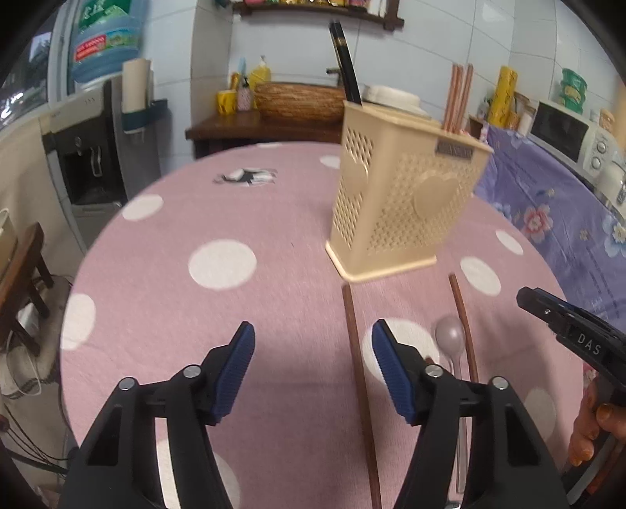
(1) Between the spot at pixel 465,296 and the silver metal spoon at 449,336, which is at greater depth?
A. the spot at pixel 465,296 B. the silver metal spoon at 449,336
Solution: A
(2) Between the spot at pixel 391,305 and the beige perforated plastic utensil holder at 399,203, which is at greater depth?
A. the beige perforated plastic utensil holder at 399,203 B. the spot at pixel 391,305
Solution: B
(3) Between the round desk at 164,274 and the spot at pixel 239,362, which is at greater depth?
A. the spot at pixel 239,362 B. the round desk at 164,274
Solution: B
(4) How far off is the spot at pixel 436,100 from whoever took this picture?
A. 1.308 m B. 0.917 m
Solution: B
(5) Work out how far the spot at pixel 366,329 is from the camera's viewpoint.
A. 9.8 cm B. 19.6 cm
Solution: B
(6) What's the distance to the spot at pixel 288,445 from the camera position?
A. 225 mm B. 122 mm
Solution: B
